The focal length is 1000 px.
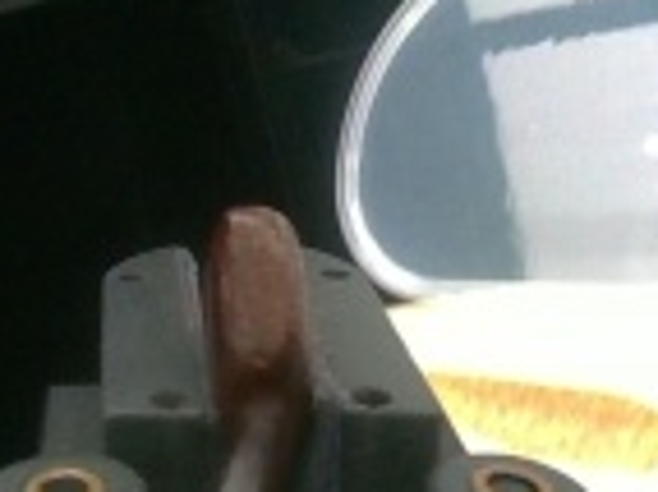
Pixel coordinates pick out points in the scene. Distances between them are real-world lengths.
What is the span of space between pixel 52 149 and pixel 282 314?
1.391 meters

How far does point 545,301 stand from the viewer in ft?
1.163

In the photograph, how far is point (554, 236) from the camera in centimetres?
35.3

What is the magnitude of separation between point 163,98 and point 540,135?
1.254 meters

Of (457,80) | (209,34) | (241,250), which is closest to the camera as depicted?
(241,250)

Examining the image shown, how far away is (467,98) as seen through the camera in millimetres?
377

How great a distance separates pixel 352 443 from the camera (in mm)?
79

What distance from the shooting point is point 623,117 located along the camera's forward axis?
1.101ft

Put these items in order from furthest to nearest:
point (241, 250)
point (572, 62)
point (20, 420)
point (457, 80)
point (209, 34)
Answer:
point (209, 34) > point (20, 420) > point (457, 80) > point (572, 62) > point (241, 250)

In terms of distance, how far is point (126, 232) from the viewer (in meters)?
1.515

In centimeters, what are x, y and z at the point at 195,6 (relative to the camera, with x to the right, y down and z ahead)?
(-21.6, -38.1, 159.3)

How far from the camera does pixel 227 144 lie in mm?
1666

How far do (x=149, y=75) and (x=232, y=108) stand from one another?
175 mm

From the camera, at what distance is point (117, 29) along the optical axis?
1488mm

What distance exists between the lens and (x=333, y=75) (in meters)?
1.705

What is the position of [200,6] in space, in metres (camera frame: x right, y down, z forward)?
(-0.211, -0.385, 1.611)

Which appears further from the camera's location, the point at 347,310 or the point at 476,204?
the point at 476,204

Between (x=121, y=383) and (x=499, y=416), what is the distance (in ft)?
0.929

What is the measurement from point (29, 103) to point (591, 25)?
1163 millimetres

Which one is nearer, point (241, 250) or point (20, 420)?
point (241, 250)

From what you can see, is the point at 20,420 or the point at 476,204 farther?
the point at 20,420

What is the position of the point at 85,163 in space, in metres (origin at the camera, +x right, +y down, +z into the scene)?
(-0.363, -0.124, 1.455)
